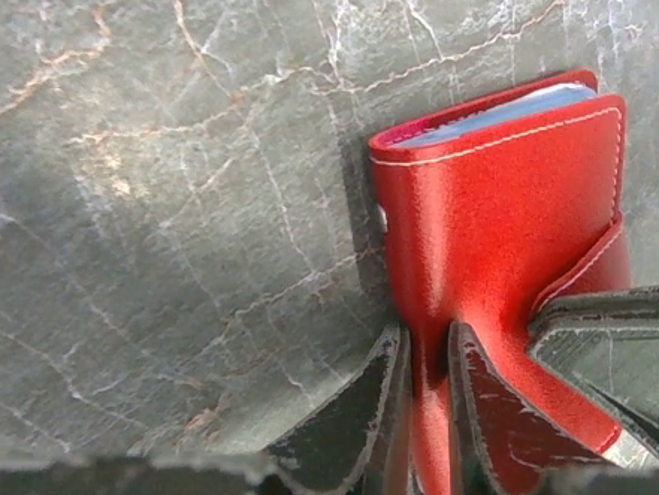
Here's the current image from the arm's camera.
Checking: how far is the surface at [103, 489] from the surface at [290, 157], in cm? Roughly is fine.
10 centimeters
what is distance of the surface at [94, 389] to the camera
Use cm. Roughly is fine.
12 centimeters
is the surface at [567, 305] behind the surface at [290, 157] depth-wise
Yes or no?
yes
I'm trying to figure out if the surface at [69, 35] or the surface at [103, 489] is closer to the camera. Which?
the surface at [103, 489]
Tell me the distance from the viewpoint to the surface at [20, 365]. Use cm. Roughly is fine.
11 centimeters
Estimate how far from the lens the surface at [586, 84] is. Use cm. Roughly is fine.
16 centimeters
Based on this photo, what's the distance between the surface at [567, 305] and the surface at [20, 365], in cm? Roughly is fine.
11 centimeters
Estimate, in the real 3D scene, the distance from the surface at [94, 389] to the surface at [586, 84]. Use cm. Roughly is fine.
13 centimeters
